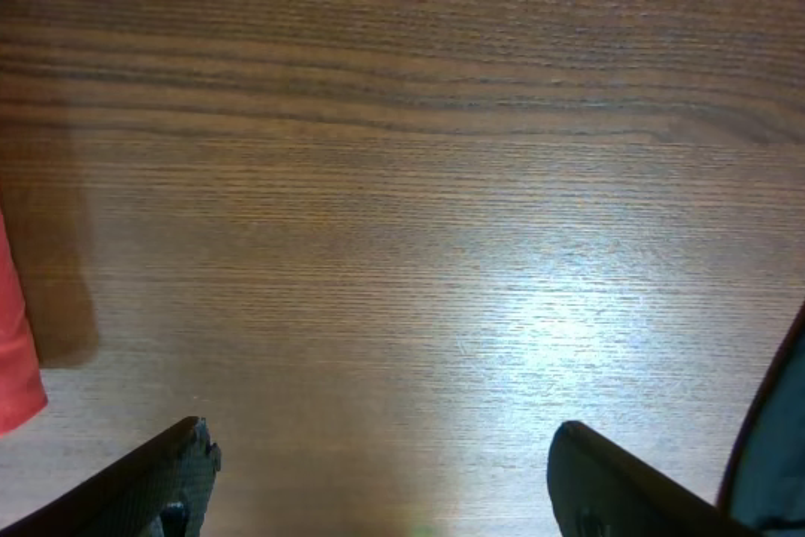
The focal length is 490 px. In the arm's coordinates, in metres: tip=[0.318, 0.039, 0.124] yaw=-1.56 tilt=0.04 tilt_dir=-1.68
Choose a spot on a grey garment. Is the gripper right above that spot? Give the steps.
Grey garment: at (796, 485)
Where the gripper would land: (369, 218)
Offset right in the image ~ 0.257 m
Offset up in the image ~ -0.171 m
Image right, in the arm's axes = (cos(yaw), sin(yaw)) = (cos(-1.56), sin(-1.56)) = (0.011, -1.000)
Image up, in the arm's axes = (-sin(yaw), cos(yaw)) = (1.000, 0.011)
Move = offset right * image right + offset up * image up = 0.257 * (0.011, -1.000) + (-0.171) * (1.000, 0.011) = (-0.168, -0.259) m
Goal = tip + move = (0.318, 0.039) + (-0.168, -0.259) = (0.150, -0.220) m
Distance to move = sqrt((-0.168)**2 + (-0.259)**2) = 0.309 m
Lined up (within 0.02 m)? 0.309 >= 0.02, so no
